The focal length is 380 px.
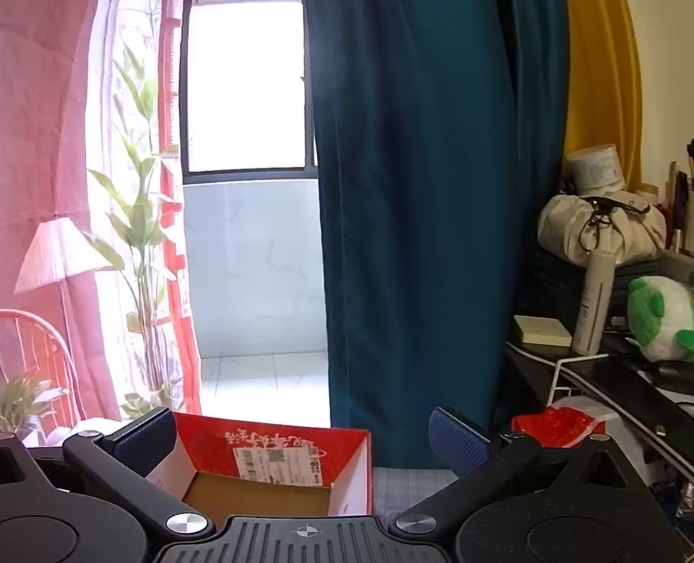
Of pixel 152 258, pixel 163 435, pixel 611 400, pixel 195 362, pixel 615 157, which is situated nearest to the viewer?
pixel 163 435

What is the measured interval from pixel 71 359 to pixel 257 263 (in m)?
1.480

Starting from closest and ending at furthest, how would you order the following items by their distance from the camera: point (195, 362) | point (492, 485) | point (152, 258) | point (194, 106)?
1. point (492, 485)
2. point (152, 258)
3. point (195, 362)
4. point (194, 106)

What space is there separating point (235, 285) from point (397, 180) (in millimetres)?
1729

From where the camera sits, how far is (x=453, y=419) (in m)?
0.117

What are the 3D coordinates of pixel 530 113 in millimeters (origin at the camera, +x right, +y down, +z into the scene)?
(324, -295, 581)

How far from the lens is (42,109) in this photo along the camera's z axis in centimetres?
50.8

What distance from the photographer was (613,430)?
36.2cm

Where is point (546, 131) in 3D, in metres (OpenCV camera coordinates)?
(0.373, -0.282, 0.616)

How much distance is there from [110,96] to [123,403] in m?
0.742

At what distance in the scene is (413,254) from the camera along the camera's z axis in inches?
21.28

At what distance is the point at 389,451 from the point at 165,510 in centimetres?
63.7

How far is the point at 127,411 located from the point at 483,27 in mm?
1066

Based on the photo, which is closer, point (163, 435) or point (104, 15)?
point (163, 435)

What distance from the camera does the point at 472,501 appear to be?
0.061m

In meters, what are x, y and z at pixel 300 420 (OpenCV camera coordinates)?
(-0.192, 0.586, 1.572)

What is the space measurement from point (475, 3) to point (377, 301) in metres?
0.456

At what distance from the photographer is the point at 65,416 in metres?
0.611

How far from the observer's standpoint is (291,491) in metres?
0.529

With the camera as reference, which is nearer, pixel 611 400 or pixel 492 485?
pixel 492 485

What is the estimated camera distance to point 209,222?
6.562 feet

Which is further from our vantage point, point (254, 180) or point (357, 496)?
point (254, 180)

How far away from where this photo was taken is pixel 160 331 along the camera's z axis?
97.2cm
